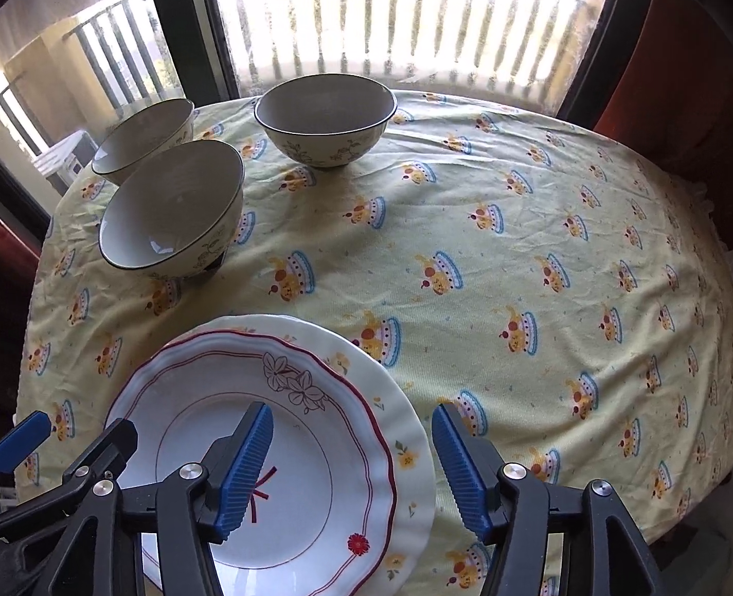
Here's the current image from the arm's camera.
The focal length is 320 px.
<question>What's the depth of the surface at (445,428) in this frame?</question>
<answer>3.9 in.</answer>
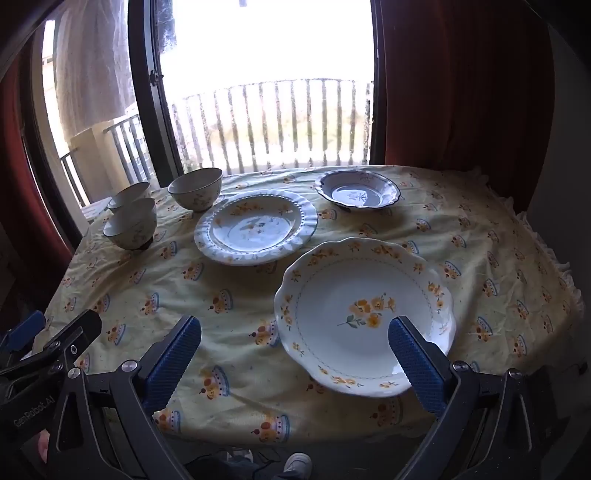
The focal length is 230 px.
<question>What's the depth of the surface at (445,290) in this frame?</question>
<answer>9.3 in.</answer>
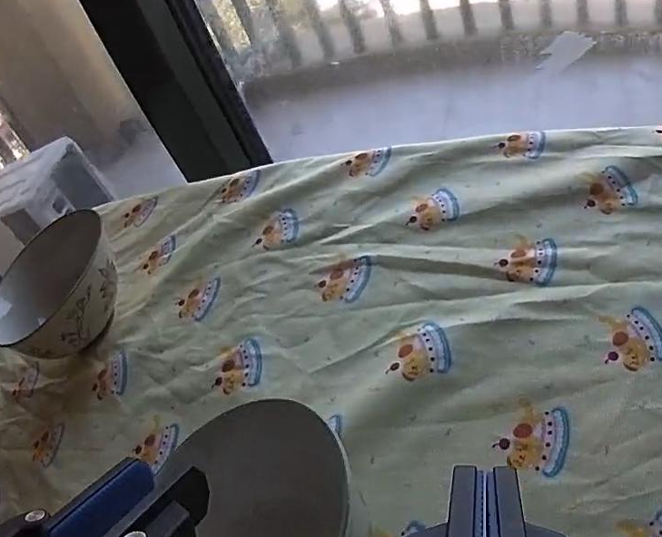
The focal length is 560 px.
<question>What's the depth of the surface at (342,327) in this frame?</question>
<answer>13.3 in.</answer>
